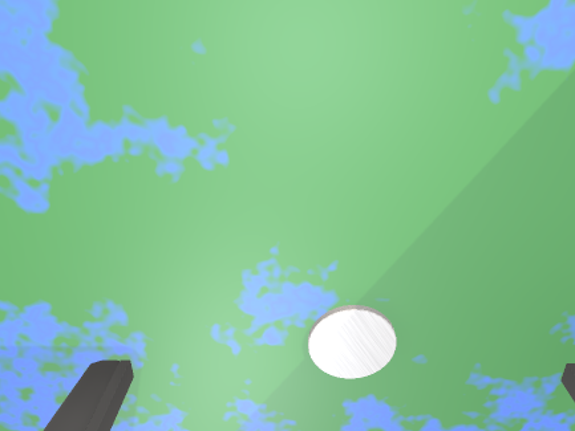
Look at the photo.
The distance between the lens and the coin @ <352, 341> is eleven centimetres.
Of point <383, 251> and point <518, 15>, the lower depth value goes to point <518, 15>.
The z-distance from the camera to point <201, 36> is eight centimetres.
